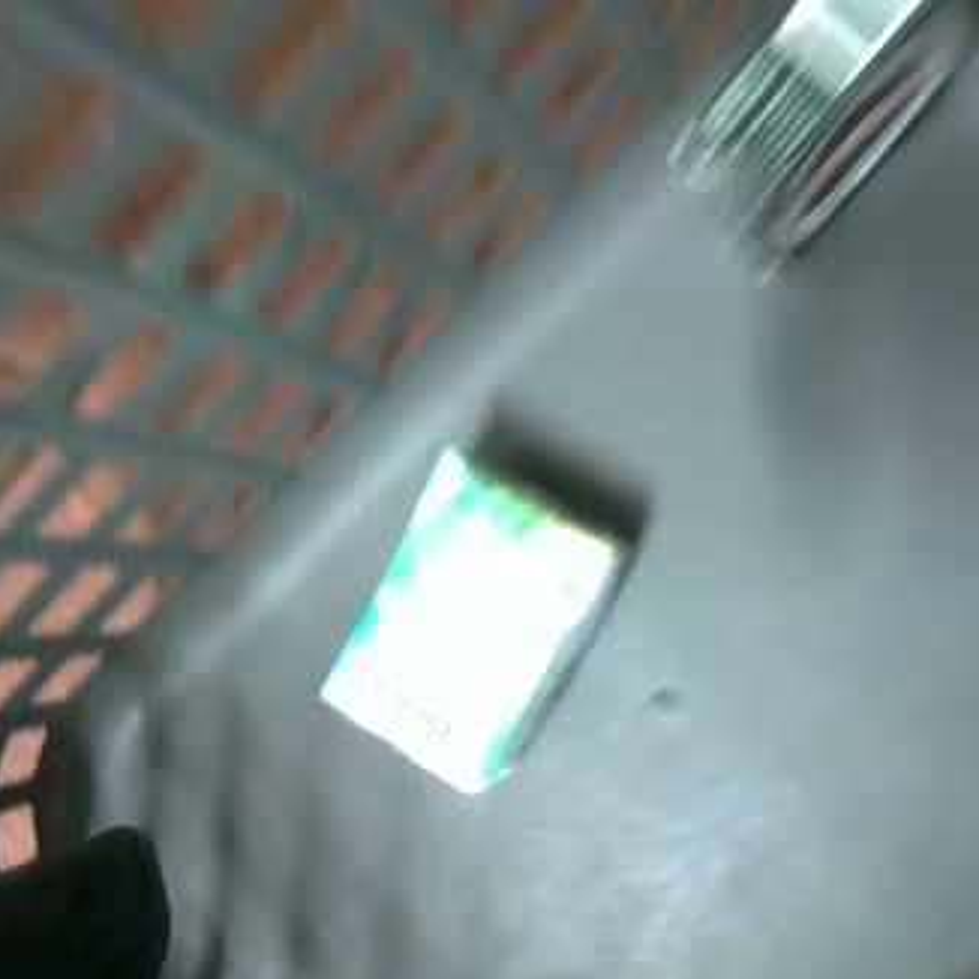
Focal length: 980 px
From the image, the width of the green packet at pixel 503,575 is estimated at 5.3 centimetres.
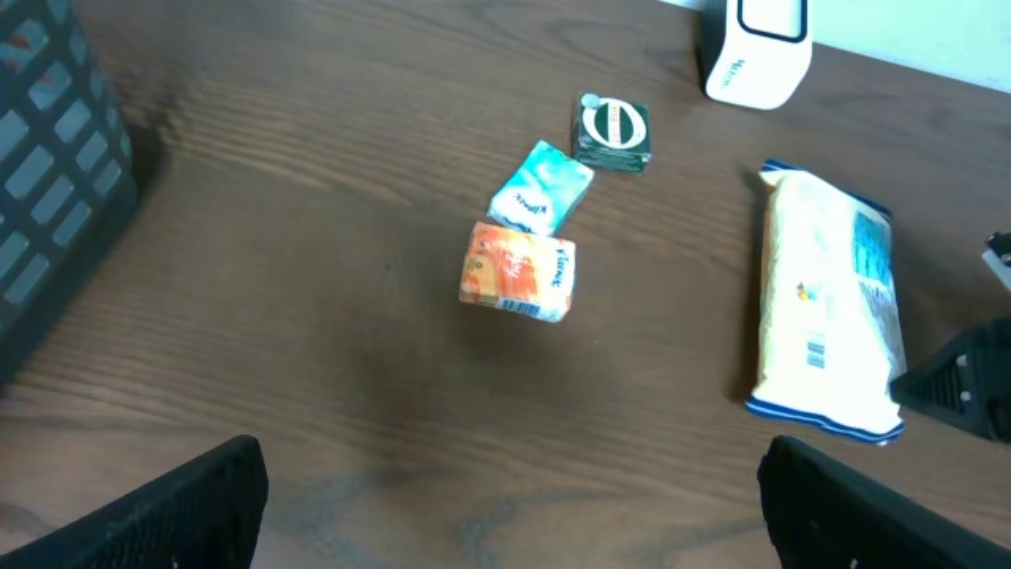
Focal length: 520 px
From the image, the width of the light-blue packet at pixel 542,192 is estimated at 5.0 centimetres.
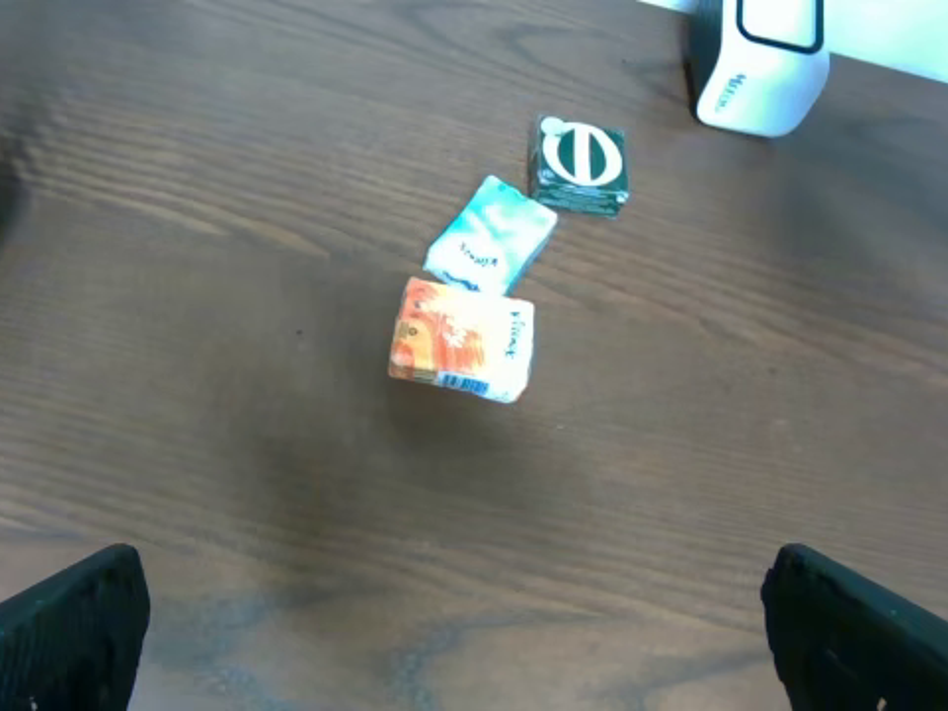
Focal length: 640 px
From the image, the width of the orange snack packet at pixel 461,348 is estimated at 7.6 centimetres.
